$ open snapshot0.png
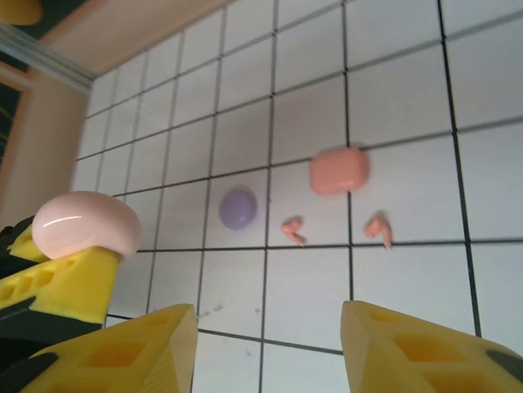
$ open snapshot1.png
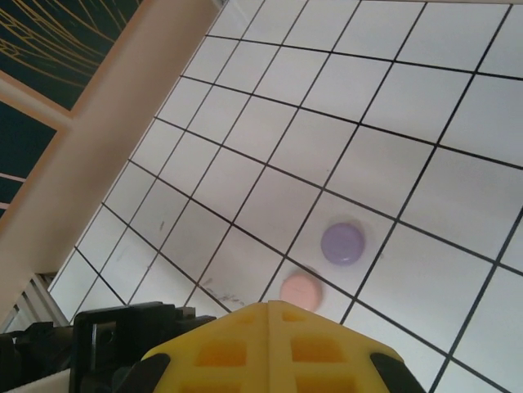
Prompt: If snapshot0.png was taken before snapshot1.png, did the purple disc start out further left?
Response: yes

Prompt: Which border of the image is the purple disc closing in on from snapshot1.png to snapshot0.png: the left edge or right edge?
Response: left edge

